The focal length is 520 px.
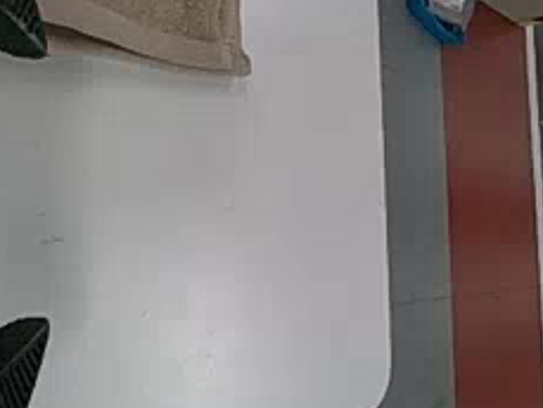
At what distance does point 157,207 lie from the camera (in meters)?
0.293

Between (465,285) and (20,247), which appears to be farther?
(465,285)

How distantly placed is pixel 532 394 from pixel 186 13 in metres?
2.669

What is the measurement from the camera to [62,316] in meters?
0.255

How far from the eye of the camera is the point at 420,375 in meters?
1.852

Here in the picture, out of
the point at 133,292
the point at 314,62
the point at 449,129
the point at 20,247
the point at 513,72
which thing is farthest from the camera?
the point at 513,72

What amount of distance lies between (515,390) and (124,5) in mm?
2540

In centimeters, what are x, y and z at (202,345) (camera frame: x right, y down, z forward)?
(-4.2, 8.4, 30.9)

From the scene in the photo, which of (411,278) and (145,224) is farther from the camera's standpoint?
(411,278)

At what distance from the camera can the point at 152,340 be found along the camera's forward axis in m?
0.287

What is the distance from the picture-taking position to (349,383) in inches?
15.44

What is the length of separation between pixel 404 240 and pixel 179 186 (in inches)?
63.98

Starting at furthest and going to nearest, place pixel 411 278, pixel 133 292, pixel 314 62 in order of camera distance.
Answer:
pixel 411 278, pixel 314 62, pixel 133 292

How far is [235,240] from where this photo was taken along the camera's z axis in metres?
0.330

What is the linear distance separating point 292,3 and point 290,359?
9.99 inches

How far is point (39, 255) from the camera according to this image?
0.248m

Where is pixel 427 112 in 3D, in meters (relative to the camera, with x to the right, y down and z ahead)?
(0.601, -0.354, 2.000)

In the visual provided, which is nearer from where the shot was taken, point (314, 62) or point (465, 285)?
point (314, 62)

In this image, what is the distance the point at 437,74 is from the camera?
6.778 feet

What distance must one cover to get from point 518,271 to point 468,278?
0.472m

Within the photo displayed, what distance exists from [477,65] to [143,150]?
2.322m

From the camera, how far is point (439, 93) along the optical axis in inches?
81.34

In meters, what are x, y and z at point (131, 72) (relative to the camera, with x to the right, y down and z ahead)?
(-0.080, -0.075, 0.287)
